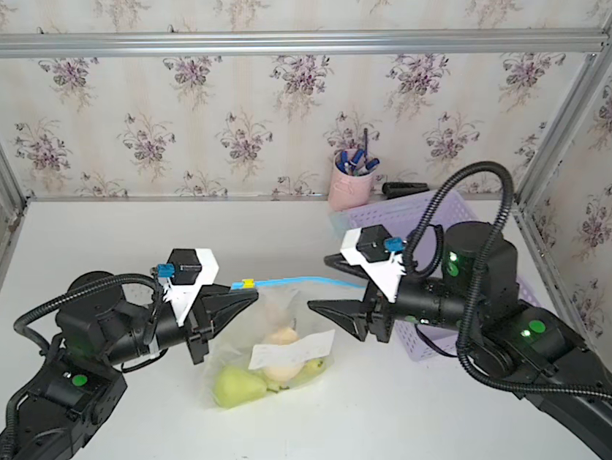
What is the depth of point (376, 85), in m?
1.063
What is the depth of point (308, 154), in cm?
118.5
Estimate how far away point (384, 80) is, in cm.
106.0
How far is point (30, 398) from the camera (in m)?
0.541
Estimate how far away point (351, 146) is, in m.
1.182
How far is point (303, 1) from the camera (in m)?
0.946
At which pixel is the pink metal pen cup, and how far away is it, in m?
(345, 190), 1.150 m
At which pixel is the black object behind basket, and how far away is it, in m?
(390, 190), 1.249 m
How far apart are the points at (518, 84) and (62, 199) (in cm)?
101.8
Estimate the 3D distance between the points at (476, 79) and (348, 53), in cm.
26.4
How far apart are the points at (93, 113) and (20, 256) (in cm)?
34.2
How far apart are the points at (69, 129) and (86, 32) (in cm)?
23.0
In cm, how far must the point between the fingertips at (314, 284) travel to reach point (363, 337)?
9.4
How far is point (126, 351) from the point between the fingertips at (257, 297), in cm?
16.9
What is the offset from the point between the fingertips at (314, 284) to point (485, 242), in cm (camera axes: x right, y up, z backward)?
15.7, 5.2, 13.9
